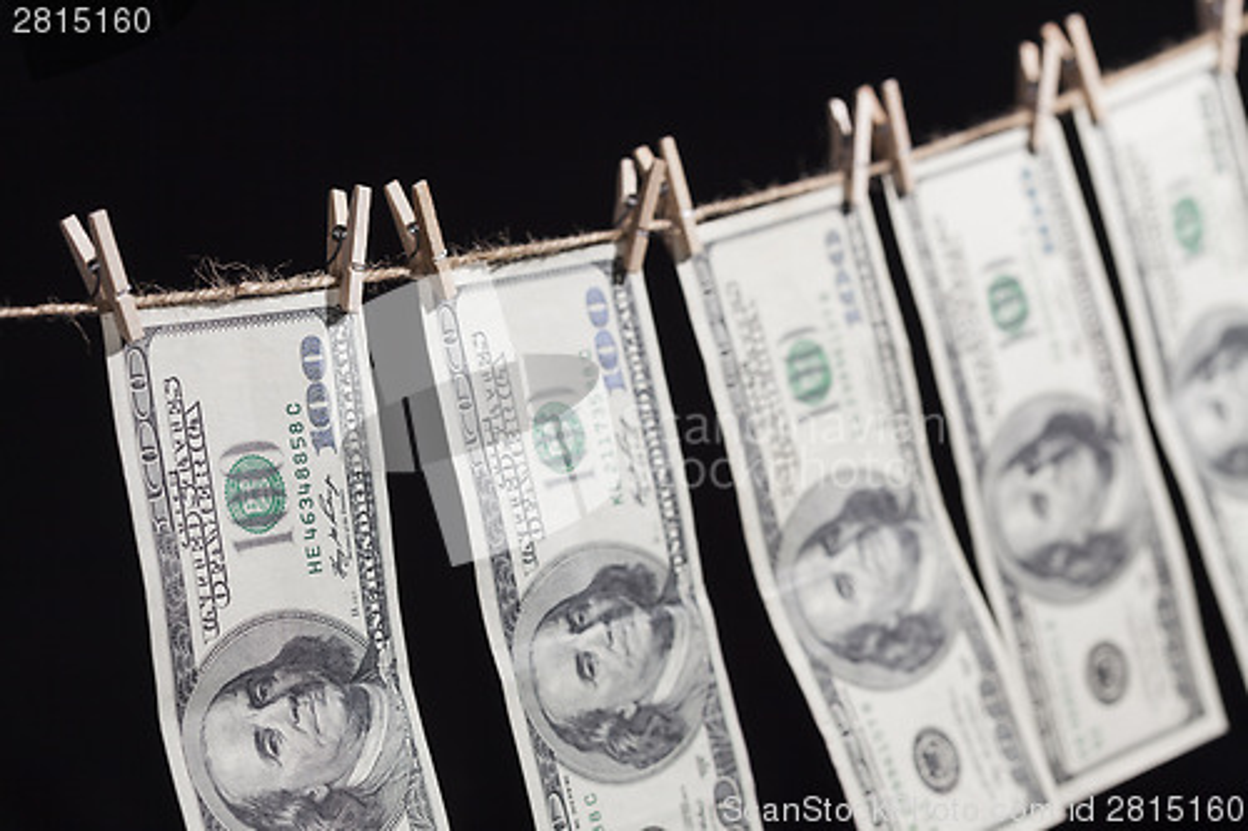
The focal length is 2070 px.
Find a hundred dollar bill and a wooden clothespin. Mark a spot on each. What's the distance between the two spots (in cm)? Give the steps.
Hundred dollar bill: at (1054, 460), depth ≈ 51.5 cm
Wooden clothespin: at (103, 270), depth ≈ 39.8 cm
Difference in the image plane ≈ 21.0 cm
Depth difference = 51.5 − 39.8 = 11.7 cm
Straight-line distance = √(difference in the image plane² + depth difference²) = √(21.0² + 11.7²) = 24.0 cm
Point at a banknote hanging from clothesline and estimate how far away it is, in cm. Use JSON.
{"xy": [857, 522], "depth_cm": 48.3}
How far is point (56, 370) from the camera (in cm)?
41.9
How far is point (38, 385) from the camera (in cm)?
41.8
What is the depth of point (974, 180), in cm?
49.6
